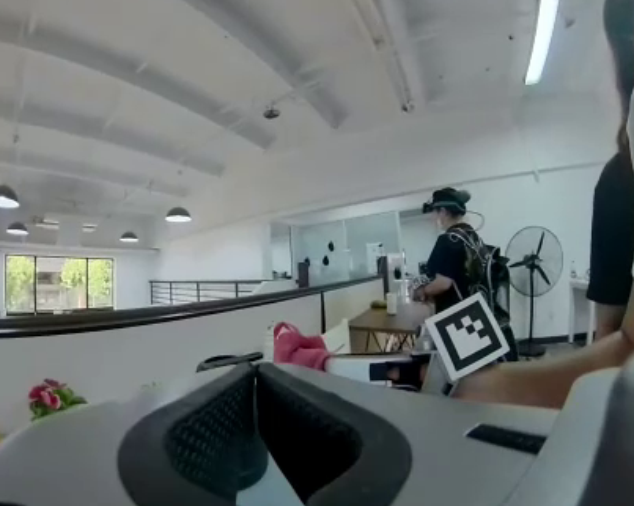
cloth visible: Yes
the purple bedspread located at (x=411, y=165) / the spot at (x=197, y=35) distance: Purple bedspread not visible
